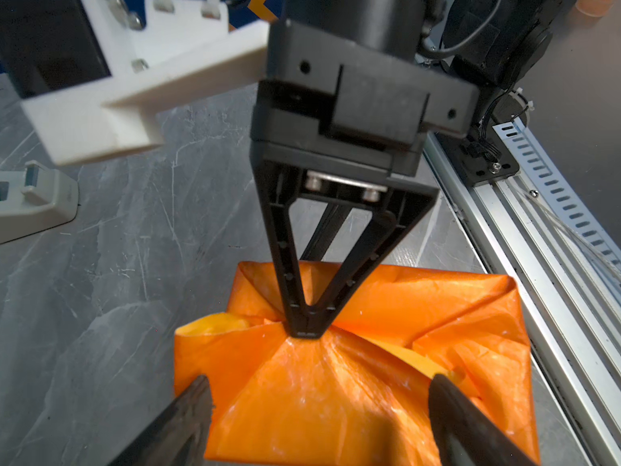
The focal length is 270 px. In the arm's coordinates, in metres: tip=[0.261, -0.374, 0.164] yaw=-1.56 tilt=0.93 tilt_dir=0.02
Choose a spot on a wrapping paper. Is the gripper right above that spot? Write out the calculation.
Wrapping paper: pixel (324, 402)
Where the gripper would land: (324, 386)
Gap right in the picture ≈ 0.001 m
Gap up in the picture ≈ -0.006 m
Picture right, in the arm's axes = (cos(yaw), sin(yaw)) = (cos(-1.56), sin(-1.56)) = (0.011, -1.000)
Picture up, in the arm's axes = (-sin(yaw), cos(yaw)) = (1.000, 0.011)
Move = gap right × picture right + gap up × picture up = 0.001 × (0.011, -1.000) + (-0.006) × (1.000, 0.011) = (-0.006, -0.001) m
Target = tip + move = (0.261, -0.374) + (-0.006, -0.001) = (0.255, -0.375) m
Length of the move = √((-0.006)² + (-0.001)²) = 0.006 m
Lined up (within 0.02 m)? 0.006 < 0.02, so yes
